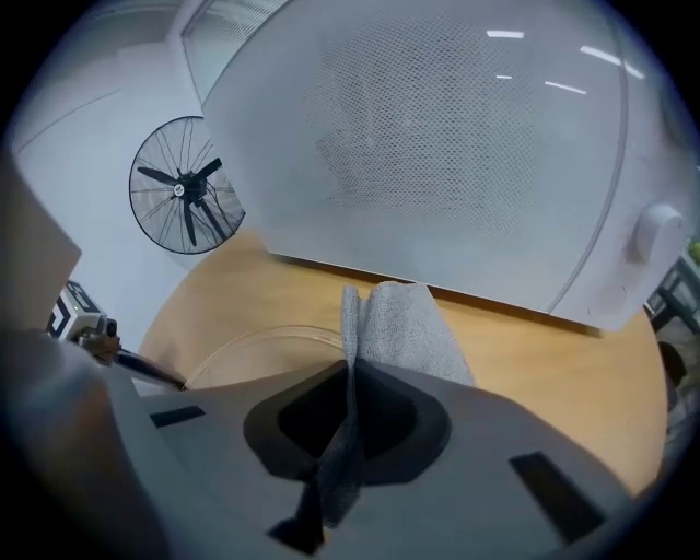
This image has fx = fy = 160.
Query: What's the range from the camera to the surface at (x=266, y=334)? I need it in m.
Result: 0.156 m
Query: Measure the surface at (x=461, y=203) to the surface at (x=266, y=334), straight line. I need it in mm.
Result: 196 mm
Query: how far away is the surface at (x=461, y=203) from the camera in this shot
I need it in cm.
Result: 8.1 cm
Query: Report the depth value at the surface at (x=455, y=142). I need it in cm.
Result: 6.1 cm
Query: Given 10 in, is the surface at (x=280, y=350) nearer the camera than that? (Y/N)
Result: Y
